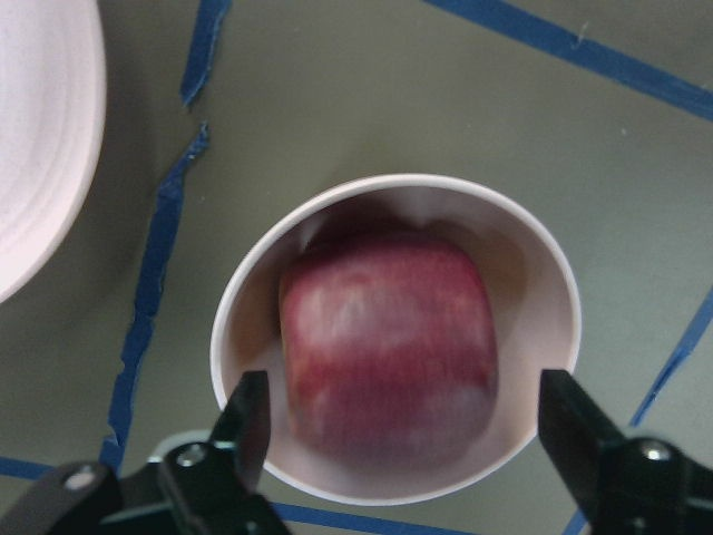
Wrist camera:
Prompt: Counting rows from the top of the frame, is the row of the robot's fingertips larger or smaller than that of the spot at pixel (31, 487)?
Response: Smaller.

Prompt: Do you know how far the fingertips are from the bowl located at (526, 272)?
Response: Around 6.1 centimeters.

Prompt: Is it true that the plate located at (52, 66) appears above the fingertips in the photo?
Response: Yes.

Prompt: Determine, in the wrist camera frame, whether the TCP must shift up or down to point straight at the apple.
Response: Up.

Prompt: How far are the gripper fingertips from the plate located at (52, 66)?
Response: Around 15.0 centimeters.

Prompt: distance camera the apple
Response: Around 15.3 centimeters.

